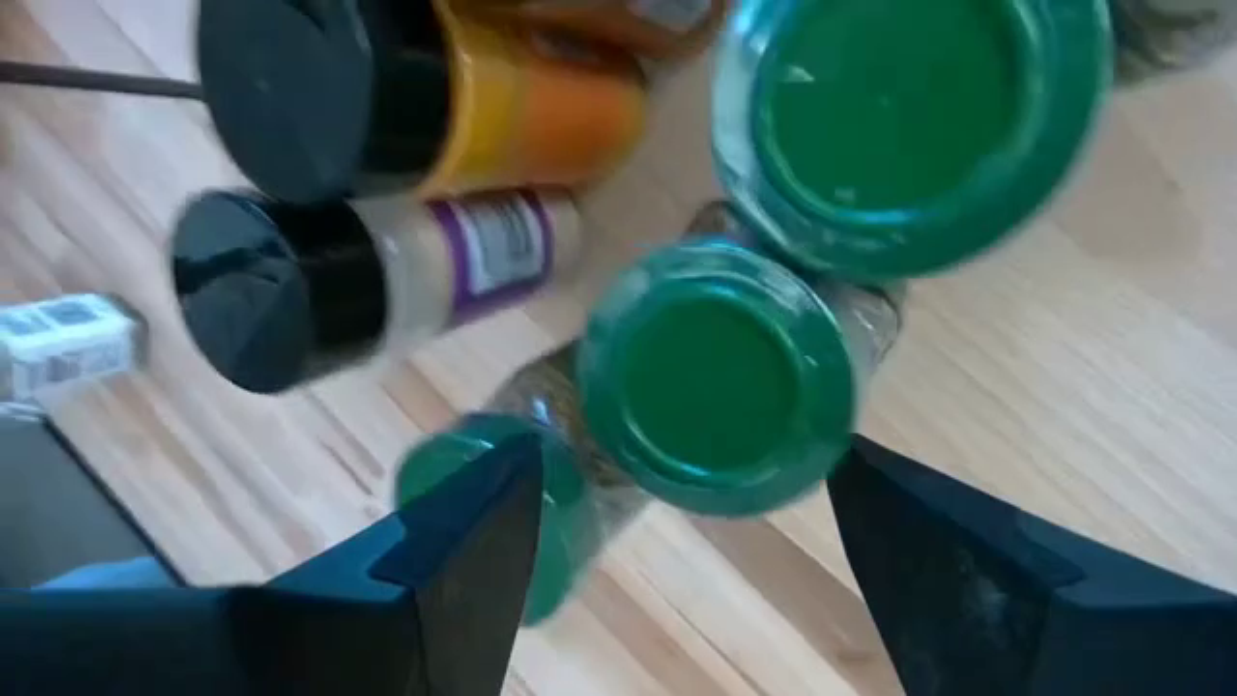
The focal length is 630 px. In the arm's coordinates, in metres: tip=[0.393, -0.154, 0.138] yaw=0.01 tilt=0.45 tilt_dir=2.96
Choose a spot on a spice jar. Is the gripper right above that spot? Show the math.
Spice jar: pixel (329, 283)
Where the gripper would land: (691, 455)
Offset right in the image: about -0.081 m
Offset up in the image: about 0.025 m
Image right, in the arm's axes = (cos(yaw), sin(yaw)) = (cos(0.01), sin(0.01)) = (1.000, 0.010)
Image up, in the arm's axes = (-sin(yaw), cos(yaw)) = (-0.010, 1.000)
Move = offset right * image right + offset up * image up = -0.081 * (1.000, 0.010) + 0.025 * (-0.010, 1.000) = (-0.081, 0.024) m
Target = tip + move = (0.393, -0.154) + (-0.081, 0.024) = (0.312, -0.130) m
Length of the move = sqrt((-0.081)^2 + 0.024^2) = 0.084 m
Lined up (within 0.02 m)? 0.084 >= 0.02, so no
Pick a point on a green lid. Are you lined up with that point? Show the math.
Green lid: pixel (719, 399)
Where the gripper would land: (691, 455)
Offset right in the image: about 0.007 m
Offset up in the image: about 0.014 m
Image right, in the arm's axes = (cos(yaw), sin(yaw)) = (cos(0.01), sin(0.01)) = (1.000, 0.010)
Image up, in the arm's axes = (-sin(yaw), cos(yaw)) = (-0.010, 1.000)
Move = offset right * image right + offset up * image up = 0.007 * (1.000, 0.010) + 0.014 * (-0.010, 1.000) = (0.007, 0.014) m
Target = tip + move = (0.393, -0.154) + (0.007, 0.014) = (0.400, -0.140) m
Length of the move = sqrt(0.007^2 + 0.014^2) = 0.016 m
Lined up (within 0.02 m)? 0.016 < 0.02, so yes
